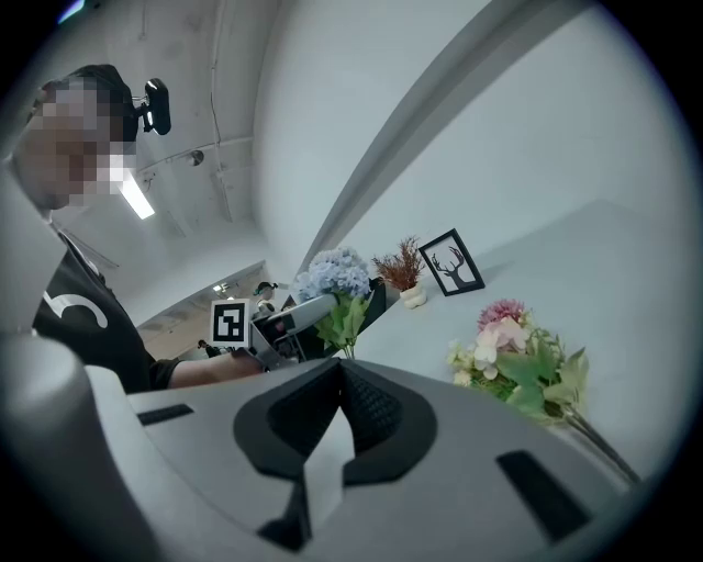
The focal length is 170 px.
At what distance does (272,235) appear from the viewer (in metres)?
2.43

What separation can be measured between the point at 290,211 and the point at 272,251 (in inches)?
56.97

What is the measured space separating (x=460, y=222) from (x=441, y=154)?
1.063ft

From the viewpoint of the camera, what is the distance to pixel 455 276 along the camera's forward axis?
0.49 m

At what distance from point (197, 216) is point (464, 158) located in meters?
3.59

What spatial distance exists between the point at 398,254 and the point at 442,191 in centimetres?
46.3

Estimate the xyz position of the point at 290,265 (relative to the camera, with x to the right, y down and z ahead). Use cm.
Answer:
(-80.1, -22.1, 236.2)

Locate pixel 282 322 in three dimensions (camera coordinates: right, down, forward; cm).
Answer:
(-8.9, 6.0, 22.4)

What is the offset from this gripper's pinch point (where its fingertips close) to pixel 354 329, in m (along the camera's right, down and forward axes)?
(0.020, 0.018, 0.125)

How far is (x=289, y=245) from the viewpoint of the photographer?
2.06 meters

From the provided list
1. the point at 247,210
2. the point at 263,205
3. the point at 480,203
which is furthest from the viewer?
the point at 247,210

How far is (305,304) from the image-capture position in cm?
23.2

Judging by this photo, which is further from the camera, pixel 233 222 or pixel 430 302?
pixel 233 222

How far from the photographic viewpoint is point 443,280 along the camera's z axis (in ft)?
1.75

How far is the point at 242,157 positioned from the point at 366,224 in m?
2.01

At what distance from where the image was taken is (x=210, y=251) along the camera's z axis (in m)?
2.44

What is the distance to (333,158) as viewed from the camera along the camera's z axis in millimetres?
863

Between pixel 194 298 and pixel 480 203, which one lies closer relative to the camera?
pixel 480 203

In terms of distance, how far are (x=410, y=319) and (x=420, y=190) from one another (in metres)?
0.64

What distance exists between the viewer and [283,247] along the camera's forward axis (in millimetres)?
2255

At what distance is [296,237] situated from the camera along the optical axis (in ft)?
5.86

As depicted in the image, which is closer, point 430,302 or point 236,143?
point 430,302

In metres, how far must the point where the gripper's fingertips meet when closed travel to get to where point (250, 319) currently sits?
0.15

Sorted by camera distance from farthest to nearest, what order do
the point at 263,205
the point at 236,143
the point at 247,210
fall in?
the point at 247,210 > the point at 263,205 > the point at 236,143

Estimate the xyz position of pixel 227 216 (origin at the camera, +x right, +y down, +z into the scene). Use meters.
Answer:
(-2.192, -1.188, 2.620)

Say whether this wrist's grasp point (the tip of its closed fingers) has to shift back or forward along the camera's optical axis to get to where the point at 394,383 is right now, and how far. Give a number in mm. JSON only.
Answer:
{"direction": "back", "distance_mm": 33}

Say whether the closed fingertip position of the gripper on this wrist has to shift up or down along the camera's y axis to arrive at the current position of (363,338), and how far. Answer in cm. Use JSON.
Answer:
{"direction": "down", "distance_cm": 19.3}
